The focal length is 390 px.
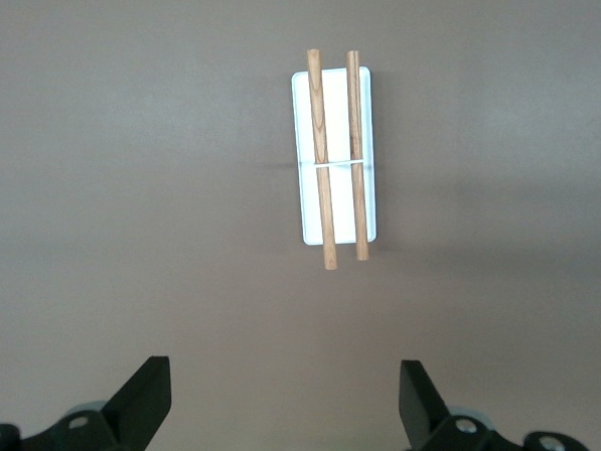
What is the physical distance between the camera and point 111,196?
1.958 feet

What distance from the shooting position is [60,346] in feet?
2.14

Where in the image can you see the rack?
(334, 155)

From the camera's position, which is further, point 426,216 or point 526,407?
point 526,407

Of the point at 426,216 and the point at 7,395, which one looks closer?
the point at 426,216

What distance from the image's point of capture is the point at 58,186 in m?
0.60

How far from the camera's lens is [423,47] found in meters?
0.52

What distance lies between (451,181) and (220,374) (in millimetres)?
473

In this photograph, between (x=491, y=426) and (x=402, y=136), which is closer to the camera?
(x=402, y=136)

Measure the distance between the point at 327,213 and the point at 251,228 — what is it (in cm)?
18.1

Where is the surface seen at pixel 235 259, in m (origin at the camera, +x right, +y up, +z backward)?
(-0.100, -0.052, -0.600)

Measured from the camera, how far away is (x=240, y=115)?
559 millimetres

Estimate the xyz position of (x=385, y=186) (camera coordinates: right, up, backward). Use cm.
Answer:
(12.2, 5.6, -56.2)

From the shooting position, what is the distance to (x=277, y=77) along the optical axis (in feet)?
1.79

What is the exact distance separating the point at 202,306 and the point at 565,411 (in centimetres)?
60.6

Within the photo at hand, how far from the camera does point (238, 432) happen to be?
659 mm

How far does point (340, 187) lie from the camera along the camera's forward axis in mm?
540

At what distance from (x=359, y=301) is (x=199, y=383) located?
11.87 inches
